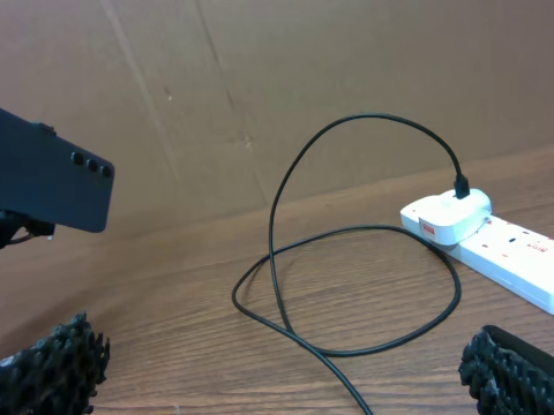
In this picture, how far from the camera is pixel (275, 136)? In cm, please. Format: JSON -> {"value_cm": 61.1}
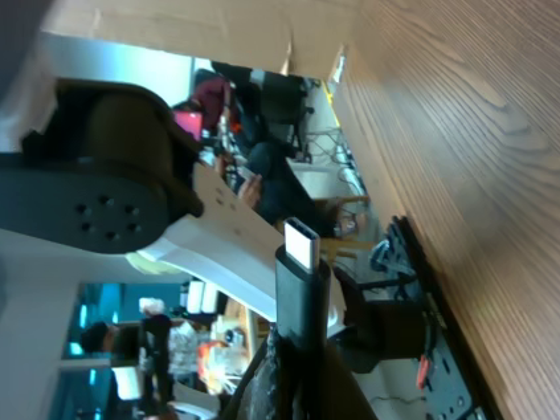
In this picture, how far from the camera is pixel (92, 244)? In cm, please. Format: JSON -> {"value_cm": 25.1}
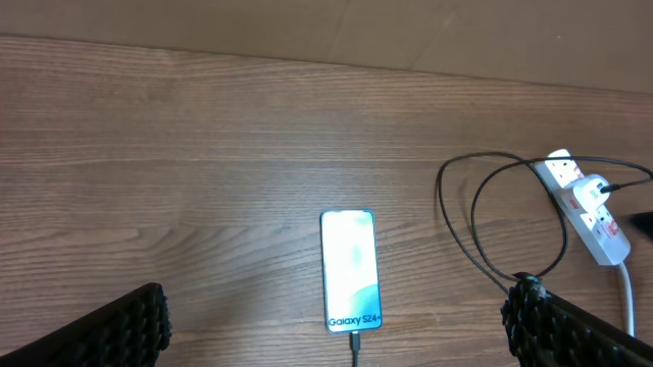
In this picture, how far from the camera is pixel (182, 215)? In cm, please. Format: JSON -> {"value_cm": 42.0}
